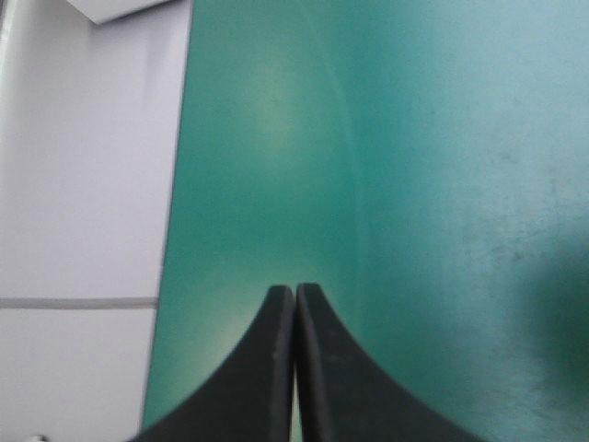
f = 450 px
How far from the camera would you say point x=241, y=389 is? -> approx. 2.8 in
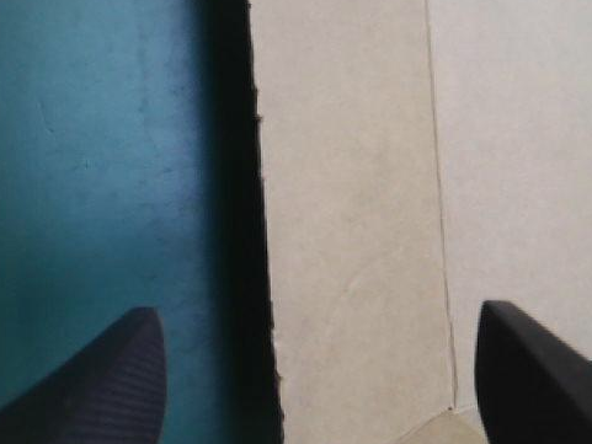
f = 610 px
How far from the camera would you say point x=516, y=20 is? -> approx. 10.7 in
